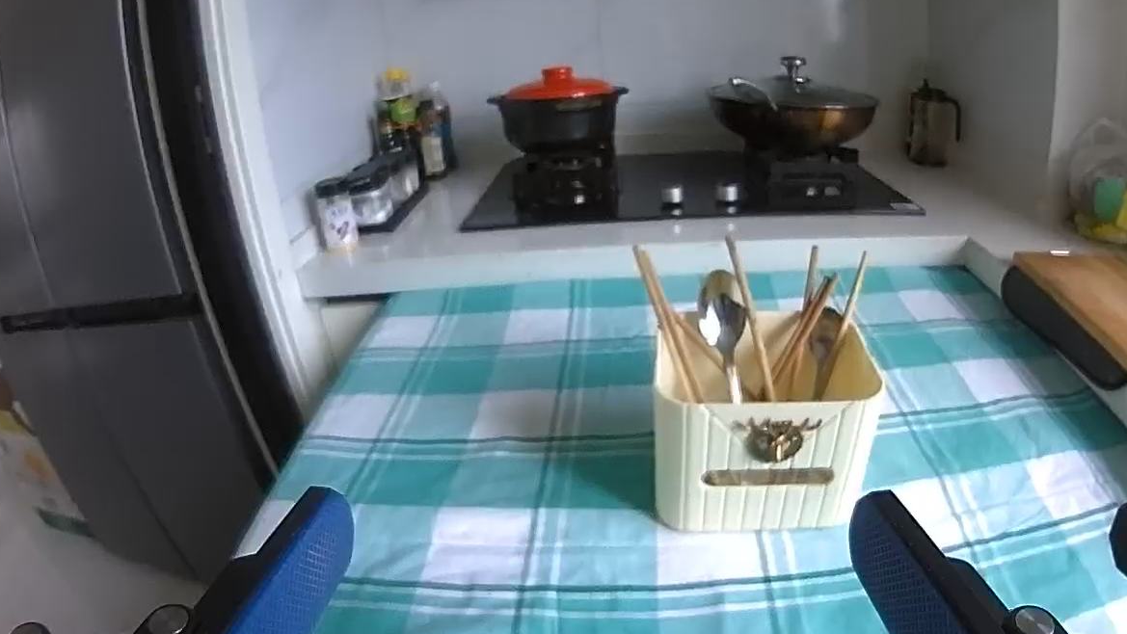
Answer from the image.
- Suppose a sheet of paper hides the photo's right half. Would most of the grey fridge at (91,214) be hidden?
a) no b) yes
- a
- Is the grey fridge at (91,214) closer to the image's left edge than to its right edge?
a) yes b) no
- a
